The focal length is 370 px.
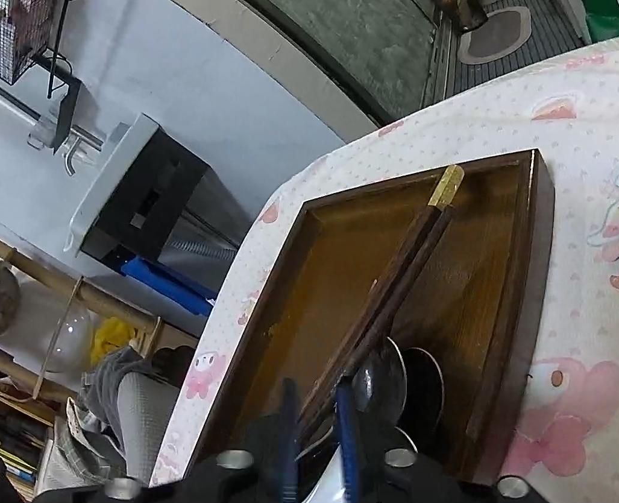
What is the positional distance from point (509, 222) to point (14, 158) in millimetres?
1431

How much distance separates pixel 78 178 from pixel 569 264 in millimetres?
1238

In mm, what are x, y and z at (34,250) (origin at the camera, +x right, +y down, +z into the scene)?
(-987, -33, 1065)

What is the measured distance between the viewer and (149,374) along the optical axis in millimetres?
756

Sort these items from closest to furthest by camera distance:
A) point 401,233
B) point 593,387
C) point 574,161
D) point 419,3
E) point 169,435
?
point 593,387
point 574,161
point 401,233
point 169,435
point 419,3

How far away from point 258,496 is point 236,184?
1057 millimetres

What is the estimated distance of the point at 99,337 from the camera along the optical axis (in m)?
1.213

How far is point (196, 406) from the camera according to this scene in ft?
0.981

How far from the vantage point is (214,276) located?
1.278 meters

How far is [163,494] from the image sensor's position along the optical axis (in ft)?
0.222

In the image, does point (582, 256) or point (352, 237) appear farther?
point (352, 237)

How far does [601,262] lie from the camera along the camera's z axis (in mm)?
121

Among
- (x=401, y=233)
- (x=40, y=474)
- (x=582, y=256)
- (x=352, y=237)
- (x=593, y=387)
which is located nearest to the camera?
(x=593, y=387)

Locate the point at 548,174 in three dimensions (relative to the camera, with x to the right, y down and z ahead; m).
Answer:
(0.116, -0.041, 0.151)

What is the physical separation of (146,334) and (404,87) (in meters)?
1.213

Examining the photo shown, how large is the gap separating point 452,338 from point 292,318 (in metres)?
0.121

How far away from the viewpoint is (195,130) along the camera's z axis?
909mm

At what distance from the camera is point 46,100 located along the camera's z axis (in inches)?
36.87

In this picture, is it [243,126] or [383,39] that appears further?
[383,39]

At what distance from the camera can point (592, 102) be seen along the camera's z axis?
0.159 metres

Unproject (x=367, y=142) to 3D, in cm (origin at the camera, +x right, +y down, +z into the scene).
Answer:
(5.2, -10.0, 32.5)

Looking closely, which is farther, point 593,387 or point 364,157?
point 364,157

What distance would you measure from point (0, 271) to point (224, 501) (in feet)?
4.826
